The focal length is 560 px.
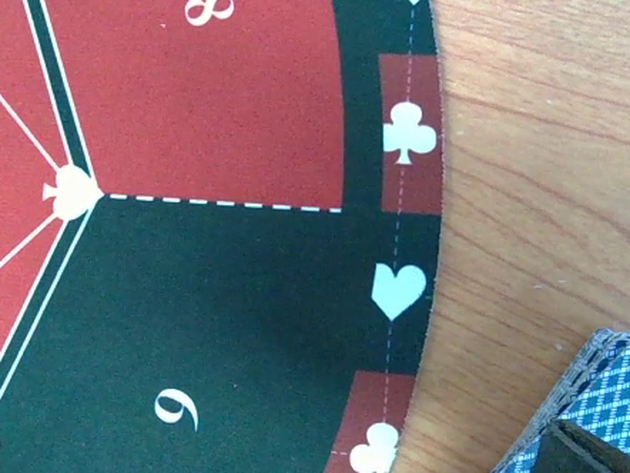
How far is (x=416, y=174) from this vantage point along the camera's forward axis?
14.9cm

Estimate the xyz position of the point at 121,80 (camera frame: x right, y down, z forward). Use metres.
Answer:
(-0.055, -0.044, 0.155)

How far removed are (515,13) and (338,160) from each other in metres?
0.060

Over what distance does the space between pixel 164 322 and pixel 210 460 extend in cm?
3.9

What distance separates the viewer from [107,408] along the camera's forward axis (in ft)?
0.490

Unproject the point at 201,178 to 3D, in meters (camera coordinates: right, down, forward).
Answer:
(-0.031, -0.016, 0.152)

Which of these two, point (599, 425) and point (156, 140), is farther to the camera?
point (156, 140)

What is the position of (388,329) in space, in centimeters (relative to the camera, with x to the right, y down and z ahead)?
(1.9, 2.4, 14.7)

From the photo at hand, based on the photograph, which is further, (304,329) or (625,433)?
(304,329)

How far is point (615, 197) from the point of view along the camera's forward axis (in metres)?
0.149

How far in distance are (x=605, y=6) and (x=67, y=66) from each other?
0.147 meters

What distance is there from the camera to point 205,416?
148 millimetres

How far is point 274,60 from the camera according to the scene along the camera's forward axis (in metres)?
0.153

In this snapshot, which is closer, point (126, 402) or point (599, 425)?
point (599, 425)

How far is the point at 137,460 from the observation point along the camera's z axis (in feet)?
0.486

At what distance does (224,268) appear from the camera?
0.150 metres

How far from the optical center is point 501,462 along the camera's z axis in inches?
5.17

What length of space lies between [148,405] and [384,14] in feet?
0.405

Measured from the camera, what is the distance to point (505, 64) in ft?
0.499

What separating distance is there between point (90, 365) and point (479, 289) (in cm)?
10.7

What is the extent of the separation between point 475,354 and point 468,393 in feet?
0.034
